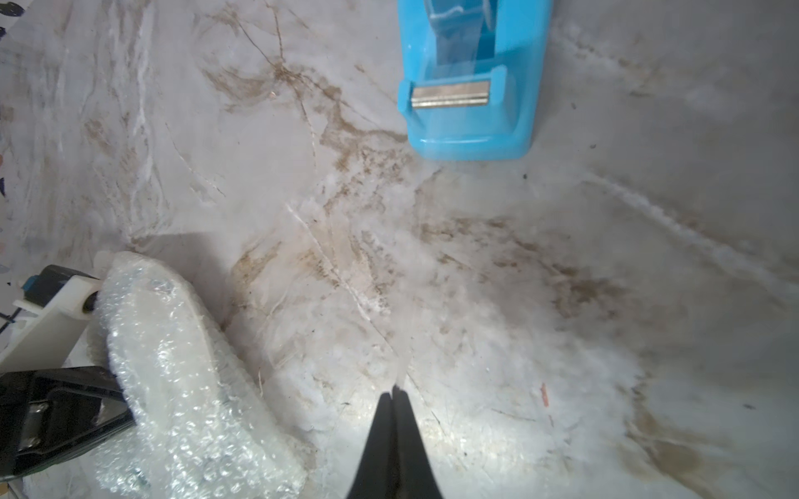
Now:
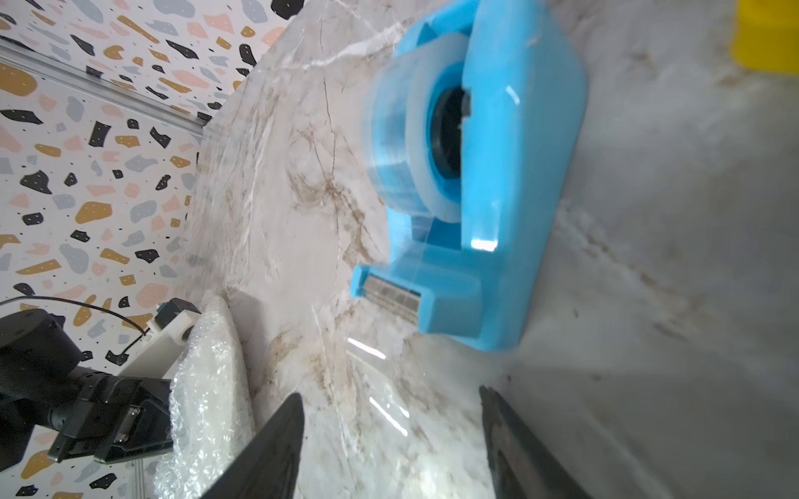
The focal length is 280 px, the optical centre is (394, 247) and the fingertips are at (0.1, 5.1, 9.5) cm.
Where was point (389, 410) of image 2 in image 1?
[411, 256]
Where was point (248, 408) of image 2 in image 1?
[224, 338]
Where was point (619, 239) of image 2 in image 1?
[603, 38]
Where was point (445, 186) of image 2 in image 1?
out of view
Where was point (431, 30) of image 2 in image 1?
out of view
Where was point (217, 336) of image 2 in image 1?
[156, 277]
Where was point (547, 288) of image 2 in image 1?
[549, 94]
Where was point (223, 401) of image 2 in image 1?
[194, 337]
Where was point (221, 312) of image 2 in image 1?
[145, 258]
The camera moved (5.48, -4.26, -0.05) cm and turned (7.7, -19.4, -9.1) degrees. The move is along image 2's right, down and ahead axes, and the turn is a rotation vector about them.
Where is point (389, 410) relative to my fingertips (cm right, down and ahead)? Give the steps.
Same point in image 1: (411, 256)
Lens distortion: small
Corrected for the turn = (411, 256) rotated by (-7.7, 19.4, 9.1) degrees = (508, 308)
Disparity in x = 508 − 389 = 119 px
Pixels from centre = 508 − 394 = 114 px
Depth = (focal length × move right − pixels from centre × move ahead) ÷ disparity = (280 × 5.48 − 114 × (-0.05)) ÷ 119 = (1534.4 − (-5.7)) ÷ 119 = 1540.1 ÷ 119 = 12.9 cm
Right of the camera ≈ -0.2 cm
Down from the camera ≈ 7.0 cm
From the fingertips = (right, down, depth) − fingertips = (-0.2, 7.0, 12.9) − (0.1, 5.1, 9.5) = (-0.3, 1.9, 3.4) cm
Between the fingers? no
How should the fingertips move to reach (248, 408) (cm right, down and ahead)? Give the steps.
Same point in image 1: (224, 338)
Lens distortion: small
Corrected for the turn = (224, 338) rotated by (-7.7, 19.4, 9.1) degrees = (317, 347)
Disparity in x = 317 − 248 = 69 px
Pixels from centre = 317 − 394 = -77 px
Depth = (focal length × move right − pixels from centre × move ahead) ÷ disparity = (280 × 5.48 − (-77) × (-0.05)) ÷ 69 = (1534.4 − 3.85) ÷ 69 = 1530.55 ÷ 69 = 22.2 cm
Right of the camera ≈ -11.6 cm
Down from the camera ≈ 11.9 cm
From the fingertips = (right, down, depth) − fingertips = (-11.6, 11.9, 22.2) − (0.1, 5.1, 9.5) = (-11.7, 6.8, 12.7) cm
Between the fingers? no
